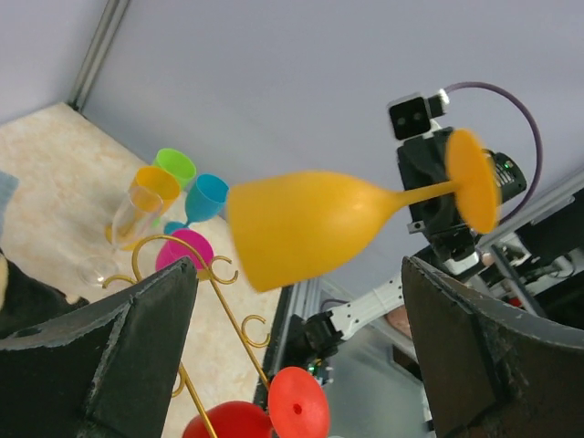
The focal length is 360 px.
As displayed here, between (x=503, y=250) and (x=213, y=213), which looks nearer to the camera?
(x=213, y=213)

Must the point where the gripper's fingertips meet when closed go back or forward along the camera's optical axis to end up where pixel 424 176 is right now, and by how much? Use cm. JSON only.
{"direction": "forward", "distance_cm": 19.4}

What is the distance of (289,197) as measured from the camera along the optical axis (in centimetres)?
23.6

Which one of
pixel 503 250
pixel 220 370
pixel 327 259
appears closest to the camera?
pixel 327 259

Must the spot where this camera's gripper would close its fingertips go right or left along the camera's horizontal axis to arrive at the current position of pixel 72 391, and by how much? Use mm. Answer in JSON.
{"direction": "left", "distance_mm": 45}

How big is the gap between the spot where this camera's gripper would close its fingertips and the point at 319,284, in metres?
0.940

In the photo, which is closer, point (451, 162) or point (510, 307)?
point (510, 307)

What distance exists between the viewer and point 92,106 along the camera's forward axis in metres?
0.912

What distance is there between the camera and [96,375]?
0.251 ft

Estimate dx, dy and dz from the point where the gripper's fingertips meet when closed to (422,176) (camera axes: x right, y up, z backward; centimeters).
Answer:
(12.2, 6.1, -19.9)

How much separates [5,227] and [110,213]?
0.605 ft

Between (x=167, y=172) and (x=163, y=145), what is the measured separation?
300 mm

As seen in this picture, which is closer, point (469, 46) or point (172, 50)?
point (469, 46)

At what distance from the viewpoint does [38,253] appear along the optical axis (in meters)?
0.599

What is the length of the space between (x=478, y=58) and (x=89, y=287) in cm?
86.3

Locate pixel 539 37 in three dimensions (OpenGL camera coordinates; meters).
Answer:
(0.471, 0.352, -0.683)

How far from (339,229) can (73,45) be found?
2.694 feet

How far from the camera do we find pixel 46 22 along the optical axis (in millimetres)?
642

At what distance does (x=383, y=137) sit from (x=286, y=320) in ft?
1.651

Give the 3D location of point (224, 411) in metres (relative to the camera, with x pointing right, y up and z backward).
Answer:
(-0.078, -0.210, -0.385)

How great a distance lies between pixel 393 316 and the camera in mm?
1148

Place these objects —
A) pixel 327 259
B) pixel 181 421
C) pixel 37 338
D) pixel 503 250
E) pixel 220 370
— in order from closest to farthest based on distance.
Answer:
pixel 37 338 → pixel 327 259 → pixel 181 421 → pixel 220 370 → pixel 503 250

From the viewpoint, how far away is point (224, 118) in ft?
2.875

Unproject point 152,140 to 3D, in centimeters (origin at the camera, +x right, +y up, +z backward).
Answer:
(-38.1, 20.8, -94.1)

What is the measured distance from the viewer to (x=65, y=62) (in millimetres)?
768

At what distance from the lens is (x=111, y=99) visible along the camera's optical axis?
35.18 inches

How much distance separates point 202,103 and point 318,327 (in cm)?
59.0
